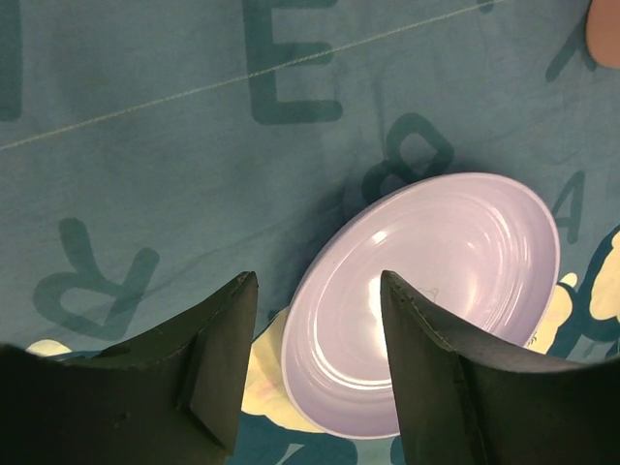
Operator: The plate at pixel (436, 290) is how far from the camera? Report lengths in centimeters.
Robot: 25.8 centimeters
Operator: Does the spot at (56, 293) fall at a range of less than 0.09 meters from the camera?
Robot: no
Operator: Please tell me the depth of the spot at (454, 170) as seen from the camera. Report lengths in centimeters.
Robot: 22.4 centimeters
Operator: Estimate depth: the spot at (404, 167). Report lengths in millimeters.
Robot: 211 millimeters
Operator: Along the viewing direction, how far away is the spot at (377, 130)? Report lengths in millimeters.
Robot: 196 millimeters
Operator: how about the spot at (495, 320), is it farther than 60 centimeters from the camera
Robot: no
